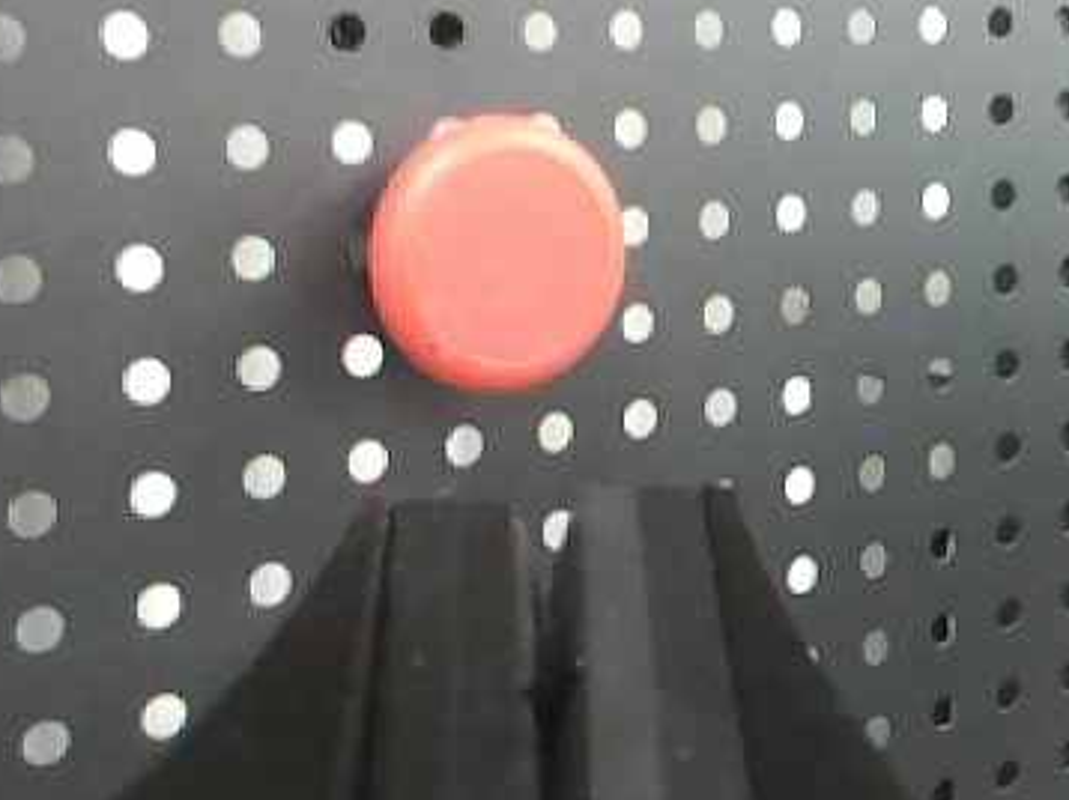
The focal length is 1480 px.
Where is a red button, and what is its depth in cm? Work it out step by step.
Position in the image: (500, 222)
Opposite edges: (497, 117), (497, 389)
Apparent span = 389 - 117 = 272 px
Physical span ≈ 3.9 cm
Distance from the camera = focal length · physical span / apparent span = 1480 · 3.9 / 272 = 21.2 cm
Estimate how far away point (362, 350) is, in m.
0.225
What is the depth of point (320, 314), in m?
0.221
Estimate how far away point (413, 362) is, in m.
0.214
